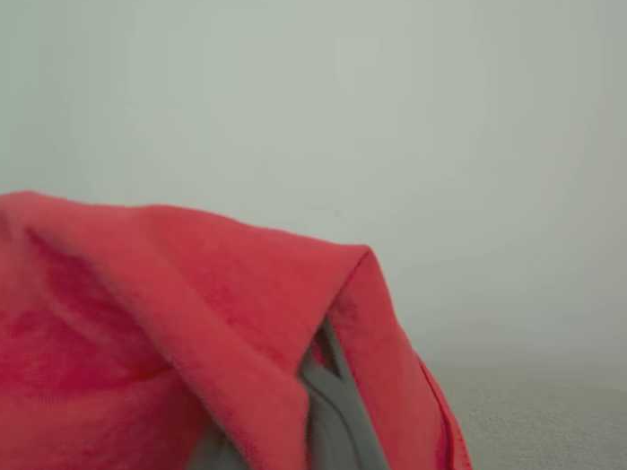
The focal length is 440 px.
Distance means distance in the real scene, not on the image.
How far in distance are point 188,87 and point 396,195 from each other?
33.2 centimetres

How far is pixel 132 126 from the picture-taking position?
2.157 feet

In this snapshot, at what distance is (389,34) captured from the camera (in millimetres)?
579

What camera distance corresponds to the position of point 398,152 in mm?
622

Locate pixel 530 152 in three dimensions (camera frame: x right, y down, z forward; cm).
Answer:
(28.7, -10.8, 60.1)

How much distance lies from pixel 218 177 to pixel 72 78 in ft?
0.837

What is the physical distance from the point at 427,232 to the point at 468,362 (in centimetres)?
23.9

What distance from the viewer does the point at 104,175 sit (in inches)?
27.08

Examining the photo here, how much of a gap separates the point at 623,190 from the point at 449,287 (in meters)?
0.261

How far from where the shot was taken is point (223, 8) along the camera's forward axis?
0.593 metres

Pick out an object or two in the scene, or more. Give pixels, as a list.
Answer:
- clothing [64, 371]

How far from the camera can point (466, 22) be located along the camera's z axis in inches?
22.20

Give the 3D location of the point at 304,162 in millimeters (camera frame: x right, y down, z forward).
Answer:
(-15, -103, 643)

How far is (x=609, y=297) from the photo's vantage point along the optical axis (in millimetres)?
649

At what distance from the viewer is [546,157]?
0.600 metres
